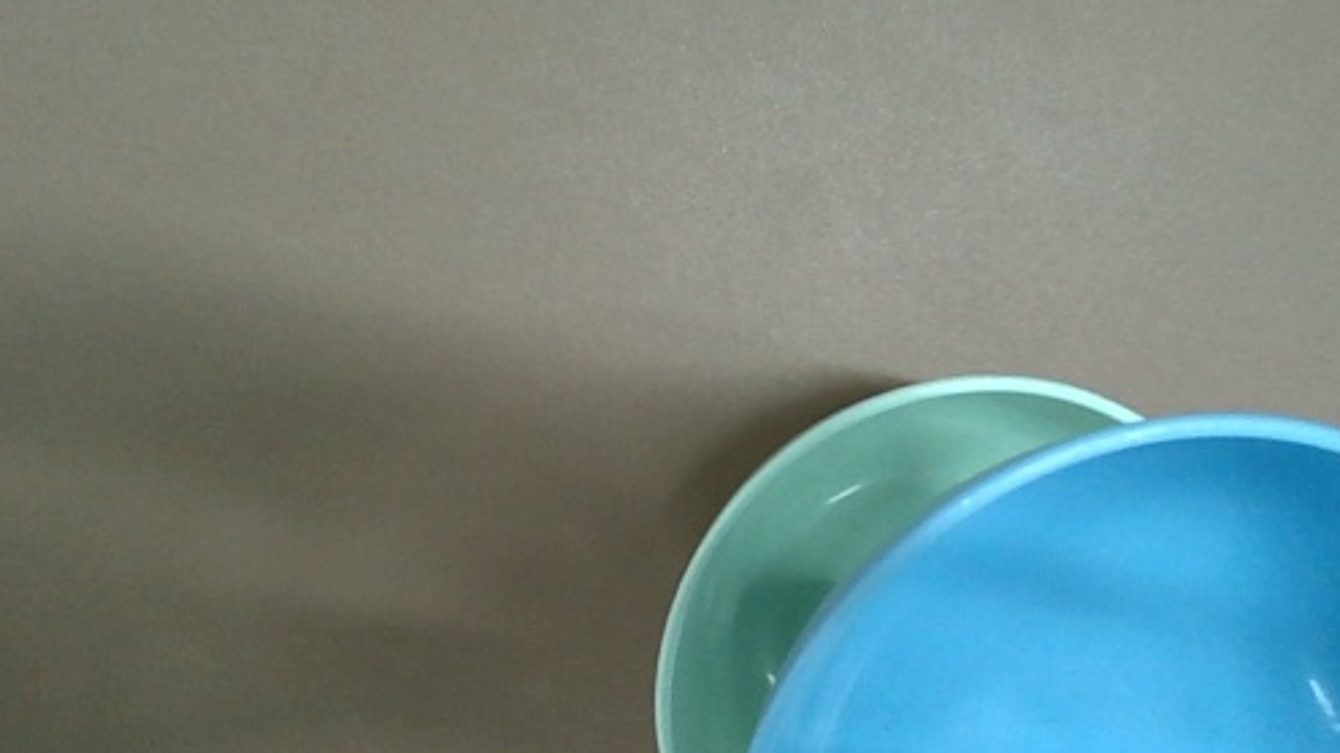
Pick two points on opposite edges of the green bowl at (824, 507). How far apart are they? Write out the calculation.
True span ≈ 10.7 cm
Edges: (656, 713), (1020, 377)
Span in pixels = √((1020 − 656)² + (713 − 377)²) = 495 px
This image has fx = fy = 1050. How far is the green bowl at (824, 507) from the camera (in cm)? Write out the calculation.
Distance = focal length × true span / span in pixels = 1050 × 10.7 / 495 = 22.7 cm
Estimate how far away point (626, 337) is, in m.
0.247
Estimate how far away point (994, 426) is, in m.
0.237
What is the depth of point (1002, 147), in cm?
25.3
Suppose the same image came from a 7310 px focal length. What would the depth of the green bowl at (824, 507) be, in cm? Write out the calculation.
Distance = focal length × true span / span in pixels = 7310 × 10.7 / 495 = 158.0 cm
